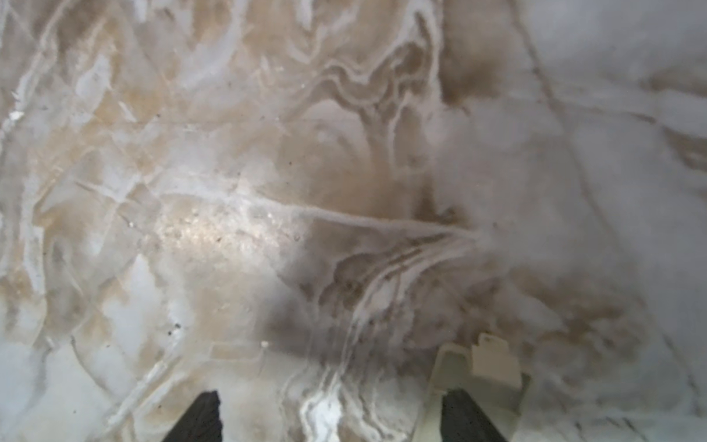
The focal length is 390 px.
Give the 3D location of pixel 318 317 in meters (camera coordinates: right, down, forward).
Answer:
(-0.010, 0.024, 0.109)

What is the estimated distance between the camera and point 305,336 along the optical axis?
0.367 ft

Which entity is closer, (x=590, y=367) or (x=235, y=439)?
(x=590, y=367)

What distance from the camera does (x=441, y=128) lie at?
0.288 ft

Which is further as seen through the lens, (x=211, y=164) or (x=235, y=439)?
(x=235, y=439)

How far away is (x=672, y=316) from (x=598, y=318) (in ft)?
0.05

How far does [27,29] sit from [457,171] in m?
0.11

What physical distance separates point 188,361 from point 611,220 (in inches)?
4.69

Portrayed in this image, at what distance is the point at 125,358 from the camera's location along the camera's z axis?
0.12 meters

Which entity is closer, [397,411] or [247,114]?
[247,114]

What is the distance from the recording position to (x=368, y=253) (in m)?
0.10

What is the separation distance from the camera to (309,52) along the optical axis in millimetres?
86

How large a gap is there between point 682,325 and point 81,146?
15.5 cm

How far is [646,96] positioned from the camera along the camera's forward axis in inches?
3.18

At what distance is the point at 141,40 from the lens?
0.09 m

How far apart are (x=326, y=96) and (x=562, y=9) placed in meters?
0.05

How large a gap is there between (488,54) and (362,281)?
0.192 ft

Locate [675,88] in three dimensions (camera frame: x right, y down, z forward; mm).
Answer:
(64, -25, 80)

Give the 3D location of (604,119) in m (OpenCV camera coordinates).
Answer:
(0.052, -0.020, 0.083)

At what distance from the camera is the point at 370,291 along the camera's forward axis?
0.342 feet

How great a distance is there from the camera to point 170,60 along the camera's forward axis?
0.297 feet
